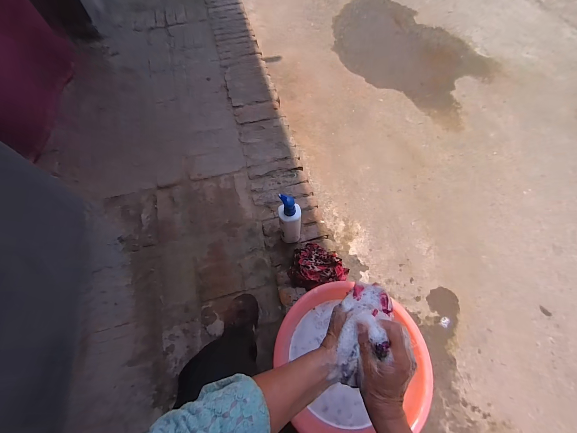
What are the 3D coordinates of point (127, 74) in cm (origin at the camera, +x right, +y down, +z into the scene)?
(-81.2, -71.6, 126.4)

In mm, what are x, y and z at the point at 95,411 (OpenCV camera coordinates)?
(-507, 512, 657)

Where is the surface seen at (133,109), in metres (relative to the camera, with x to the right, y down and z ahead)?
(-0.729, -0.502, 1.173)

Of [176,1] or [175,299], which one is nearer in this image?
[175,299]

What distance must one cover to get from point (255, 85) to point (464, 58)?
112.7 cm

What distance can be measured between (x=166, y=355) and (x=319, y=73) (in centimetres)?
146.4

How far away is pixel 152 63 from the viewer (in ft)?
4.289

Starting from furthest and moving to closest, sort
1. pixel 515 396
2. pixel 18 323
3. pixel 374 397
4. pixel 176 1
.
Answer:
pixel 176 1 > pixel 515 396 > pixel 18 323 > pixel 374 397

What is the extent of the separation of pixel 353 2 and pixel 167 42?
1216 millimetres

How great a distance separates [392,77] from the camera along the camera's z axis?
1.312 m

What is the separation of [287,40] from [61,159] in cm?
135.9

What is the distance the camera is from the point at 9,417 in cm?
55.5

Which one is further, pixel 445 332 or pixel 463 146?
pixel 463 146

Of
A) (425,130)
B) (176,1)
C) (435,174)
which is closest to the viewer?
(435,174)

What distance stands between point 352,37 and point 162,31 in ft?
3.606

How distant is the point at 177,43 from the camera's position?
1.386 metres

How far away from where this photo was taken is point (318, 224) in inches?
35.72

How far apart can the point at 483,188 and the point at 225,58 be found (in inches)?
54.56

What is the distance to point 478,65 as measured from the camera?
134.8 centimetres

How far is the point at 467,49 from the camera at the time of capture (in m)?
1.398

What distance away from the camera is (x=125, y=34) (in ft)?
4.398

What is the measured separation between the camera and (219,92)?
47.60 inches

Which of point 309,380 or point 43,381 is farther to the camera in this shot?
point 43,381
